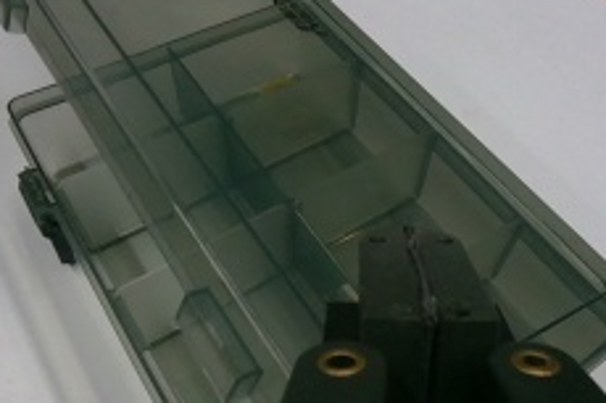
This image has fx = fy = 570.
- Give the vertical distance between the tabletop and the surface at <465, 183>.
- 3.5 centimetres.
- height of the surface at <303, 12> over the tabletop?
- 4.3 centimetres.
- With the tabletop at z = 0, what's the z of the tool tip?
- 10.3 centimetres.
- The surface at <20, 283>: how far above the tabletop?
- 0.0 centimetres.
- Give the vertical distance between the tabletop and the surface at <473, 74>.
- 0.0 centimetres.
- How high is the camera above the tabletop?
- 19.9 centimetres.
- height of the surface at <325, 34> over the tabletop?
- 4.3 centimetres.
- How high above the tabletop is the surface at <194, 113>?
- 4.3 centimetres.
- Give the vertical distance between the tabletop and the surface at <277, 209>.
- 4.2 centimetres.
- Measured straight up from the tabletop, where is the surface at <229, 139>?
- 3.9 centimetres.
